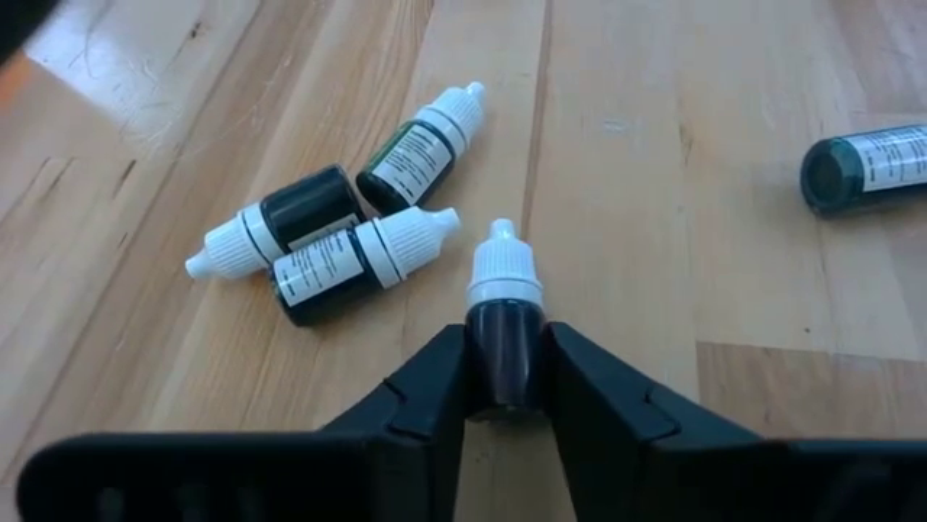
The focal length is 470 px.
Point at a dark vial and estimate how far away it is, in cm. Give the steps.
Pixel: (504, 322)
Endpoints: (469, 311), (544, 316)
Size in the image = sqrt((544 - 469)^2 + (316 - 311)^2) = 75 px
True size: about 1.6 cm
Depth = focal length * true size / size in the image = 470 * 1.6 / 75 = 10.0 cm
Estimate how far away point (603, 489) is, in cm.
7.2
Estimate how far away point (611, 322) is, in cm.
11.4
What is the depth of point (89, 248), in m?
0.15
